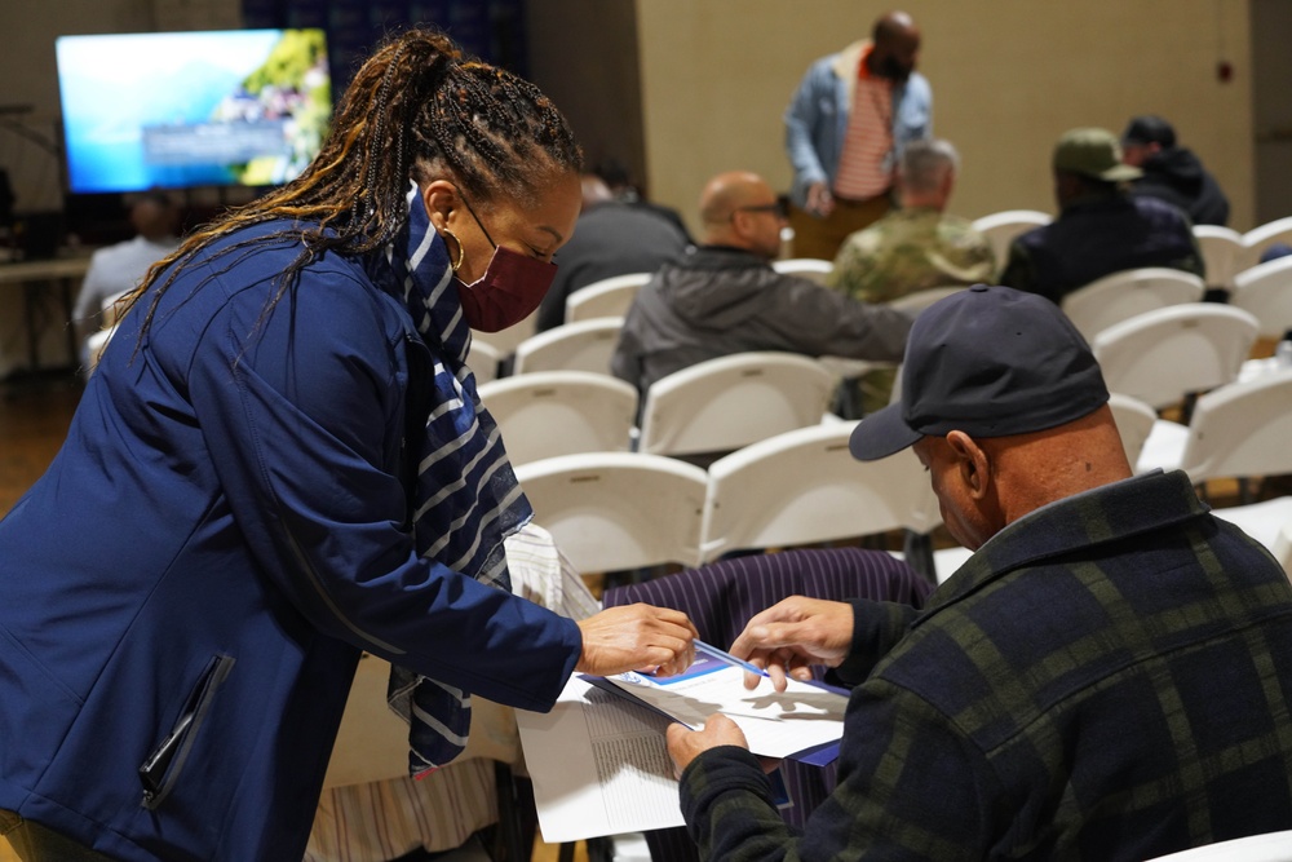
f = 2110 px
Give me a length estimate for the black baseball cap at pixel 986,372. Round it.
0.2 m

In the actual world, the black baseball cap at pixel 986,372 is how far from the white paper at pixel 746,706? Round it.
0.5 m

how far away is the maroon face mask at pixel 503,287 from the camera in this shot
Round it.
2.2 m

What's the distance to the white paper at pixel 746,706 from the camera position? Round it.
2.2 m

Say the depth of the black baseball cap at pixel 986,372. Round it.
1.9 m

